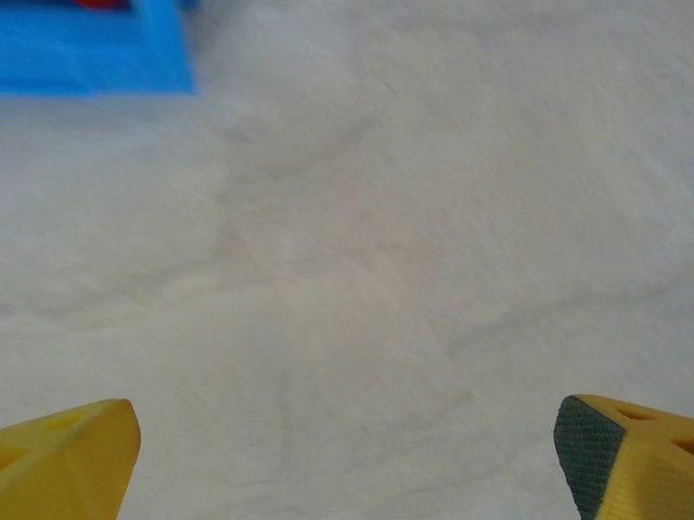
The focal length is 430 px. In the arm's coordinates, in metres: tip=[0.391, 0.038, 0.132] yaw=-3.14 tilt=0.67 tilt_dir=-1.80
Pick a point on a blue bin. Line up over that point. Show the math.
Blue bin: pixel (61, 48)
Going straight down, the gripper lands at: (306, 381)
Offset right in the picture ~ -0.091 m
Offset up in the picture ~ 0.118 m
Picture right, in the arm's axes = (cos(yaw), sin(yaw)) = (cos(-3.14), sin(-3.14)) = (-1.000, -0.002)
Picture up, in the arm's axes = (-sin(yaw), cos(yaw)) = (0.002, -1.000)
Move = offset right * picture right + offset up * picture up = -0.091 * (-1.000, -0.002) + 0.118 * (0.002, -1.000) = (0.091, -0.118) m
New position = tip + move = (0.391, 0.038) + (0.091, -0.118) = (0.482, -0.080) m
Length of the move = sqrt(0.091**2 + (-0.118)**2) = 0.149 m
Lined up before the move (within 0.02 m)? 0.149 >= 0.02, so no
